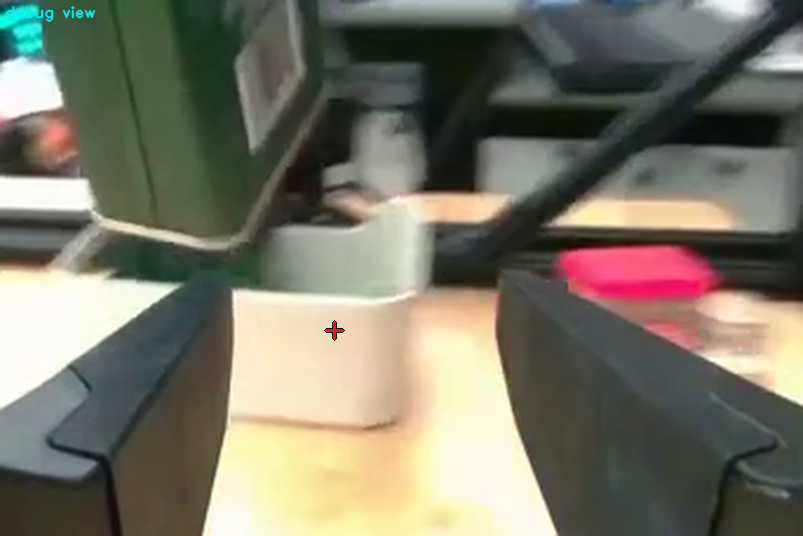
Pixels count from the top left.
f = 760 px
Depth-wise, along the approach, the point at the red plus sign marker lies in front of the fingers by two hundred thirty millimetres.
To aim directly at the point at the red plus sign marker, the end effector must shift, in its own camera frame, down.
